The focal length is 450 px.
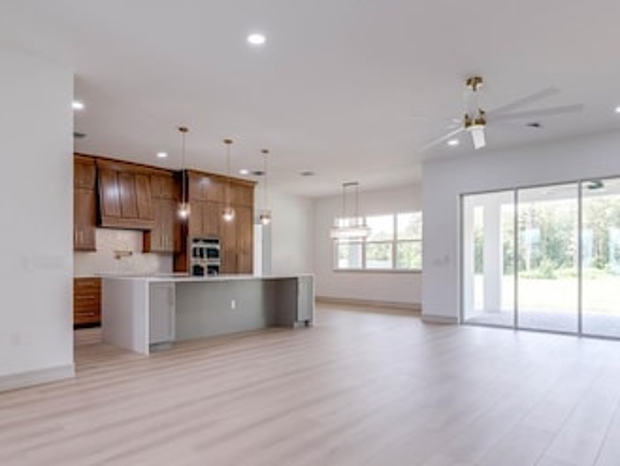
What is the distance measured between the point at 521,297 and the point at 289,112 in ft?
15.5

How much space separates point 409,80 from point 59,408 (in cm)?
425

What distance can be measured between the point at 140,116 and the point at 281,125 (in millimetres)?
1813

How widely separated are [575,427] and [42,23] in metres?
4.73

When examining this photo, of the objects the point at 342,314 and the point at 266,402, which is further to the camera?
the point at 342,314

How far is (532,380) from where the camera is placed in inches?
163

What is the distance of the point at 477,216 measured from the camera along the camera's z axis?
8105 mm

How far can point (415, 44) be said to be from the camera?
3895mm

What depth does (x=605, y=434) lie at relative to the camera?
2863mm

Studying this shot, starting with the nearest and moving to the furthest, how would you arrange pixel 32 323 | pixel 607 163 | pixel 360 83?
pixel 32 323 < pixel 360 83 < pixel 607 163

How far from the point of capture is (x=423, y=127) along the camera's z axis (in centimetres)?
628

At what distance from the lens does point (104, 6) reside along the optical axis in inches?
125

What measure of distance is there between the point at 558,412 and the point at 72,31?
464 centimetres

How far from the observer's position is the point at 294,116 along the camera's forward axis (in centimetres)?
569

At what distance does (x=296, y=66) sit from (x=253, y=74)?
1.46 feet

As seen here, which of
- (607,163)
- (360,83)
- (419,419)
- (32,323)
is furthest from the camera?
(607,163)

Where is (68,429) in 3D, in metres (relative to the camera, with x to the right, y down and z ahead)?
(-1.57, 1.27, 2.67)

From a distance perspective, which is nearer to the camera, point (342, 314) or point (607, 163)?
point (607, 163)

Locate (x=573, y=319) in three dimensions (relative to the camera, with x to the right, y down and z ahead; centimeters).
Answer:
(402, 138, 720)

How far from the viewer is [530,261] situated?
24.1 ft

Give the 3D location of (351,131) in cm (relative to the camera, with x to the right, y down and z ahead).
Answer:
(52, -139, 643)

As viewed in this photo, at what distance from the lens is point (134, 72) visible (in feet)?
14.1

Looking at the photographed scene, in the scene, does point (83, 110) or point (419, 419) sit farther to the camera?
point (83, 110)
